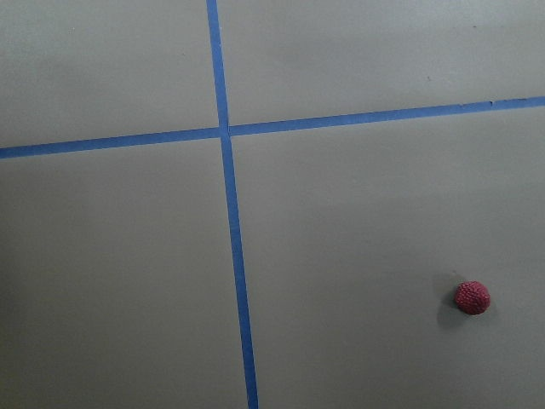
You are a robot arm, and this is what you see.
Question: Range to point (334, 365), in millimetres? A rough figure will do.
Answer: 372

Question: Now find how far point (212, 328) is from point (334, 365). Answer in millimetres. A rough figure will do.
Answer: 119

Question: What's the z-distance of point (422, 62) from the camera, in millimetres? A rough figure will do.
Answer: 388

